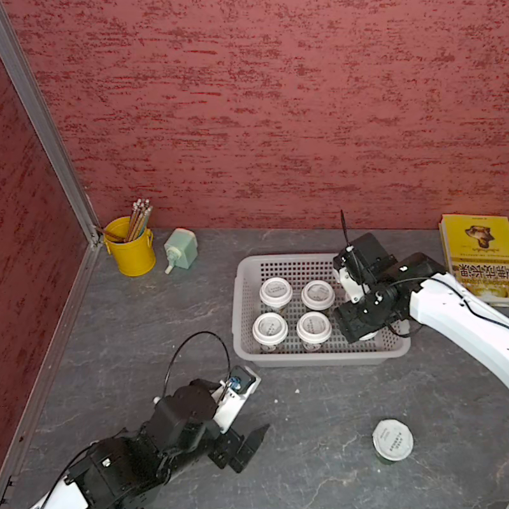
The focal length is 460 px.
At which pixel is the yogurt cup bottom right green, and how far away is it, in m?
(392, 439), 0.823 m
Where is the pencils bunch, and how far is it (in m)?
(140, 213), 1.042 m
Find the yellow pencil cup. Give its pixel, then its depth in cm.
(135, 257), 110.5 cm
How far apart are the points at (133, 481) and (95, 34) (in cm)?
80.1
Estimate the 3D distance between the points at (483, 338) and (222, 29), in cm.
71.7
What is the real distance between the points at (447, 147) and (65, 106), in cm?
85.0
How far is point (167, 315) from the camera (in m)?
1.06
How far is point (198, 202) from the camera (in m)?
1.19
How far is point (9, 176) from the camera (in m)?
0.90
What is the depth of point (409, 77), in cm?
93.6
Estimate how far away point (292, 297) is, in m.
1.01
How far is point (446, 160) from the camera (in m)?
1.10
